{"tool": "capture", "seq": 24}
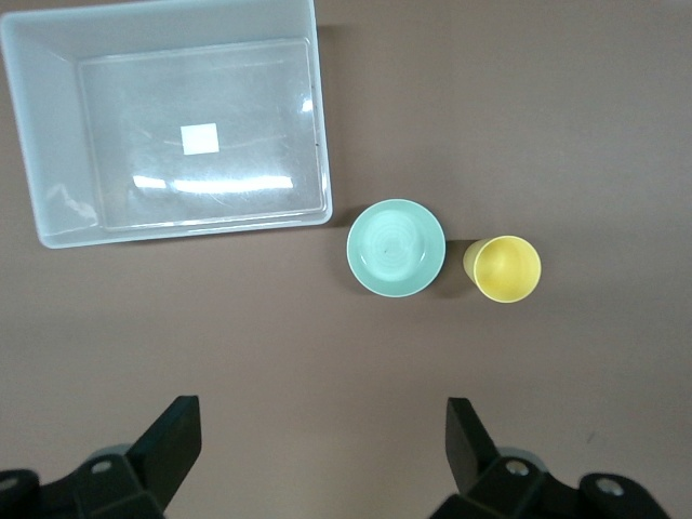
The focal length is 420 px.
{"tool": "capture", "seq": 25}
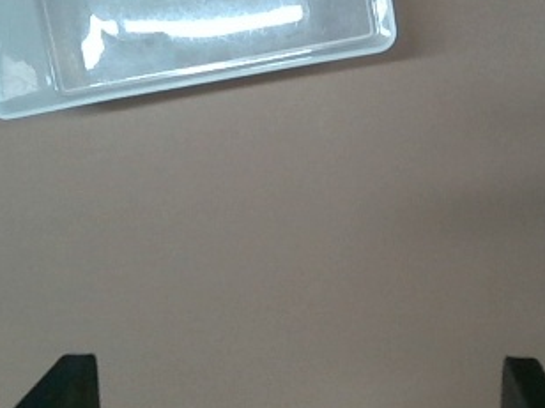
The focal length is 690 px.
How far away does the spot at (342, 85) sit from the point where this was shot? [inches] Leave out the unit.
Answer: 23.7
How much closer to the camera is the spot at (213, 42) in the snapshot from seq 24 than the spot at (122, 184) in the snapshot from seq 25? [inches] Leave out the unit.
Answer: 5.4
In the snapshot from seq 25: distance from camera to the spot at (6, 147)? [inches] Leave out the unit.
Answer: 25.8
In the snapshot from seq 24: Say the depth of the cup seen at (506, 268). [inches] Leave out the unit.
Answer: 20.8
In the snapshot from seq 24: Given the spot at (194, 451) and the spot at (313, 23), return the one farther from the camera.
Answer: spot at (313, 23)
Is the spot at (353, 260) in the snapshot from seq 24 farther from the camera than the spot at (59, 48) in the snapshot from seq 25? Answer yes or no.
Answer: No.
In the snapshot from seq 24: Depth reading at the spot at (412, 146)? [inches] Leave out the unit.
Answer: 21.1
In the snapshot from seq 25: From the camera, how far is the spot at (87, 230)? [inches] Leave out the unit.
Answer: 26.1
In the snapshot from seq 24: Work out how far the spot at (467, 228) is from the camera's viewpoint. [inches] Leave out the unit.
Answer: 21.7
